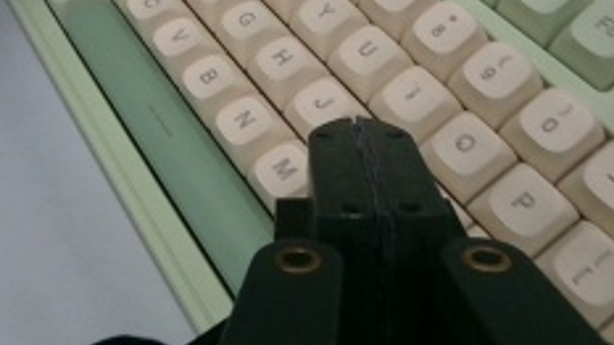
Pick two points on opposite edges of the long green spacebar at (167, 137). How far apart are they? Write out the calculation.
Physical size ≈ 1.7 cm
Endpoints: (143, 154), (196, 119)
Size in the image = √((196 - 143)² + (154 - 119)²) = 64 px
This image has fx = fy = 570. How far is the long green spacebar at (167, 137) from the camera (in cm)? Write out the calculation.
Distance from the camera = focal length × physical size / size in the image = 570 × 1.7 / 64 = 15.1 cm
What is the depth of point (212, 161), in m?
0.151
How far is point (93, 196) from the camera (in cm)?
18.2
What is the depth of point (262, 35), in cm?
16.7
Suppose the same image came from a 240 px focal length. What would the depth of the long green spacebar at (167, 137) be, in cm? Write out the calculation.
Distance from the camera = focal length × physical size / size in the image = 240 × 1.7 / 64 = 6.4 cm
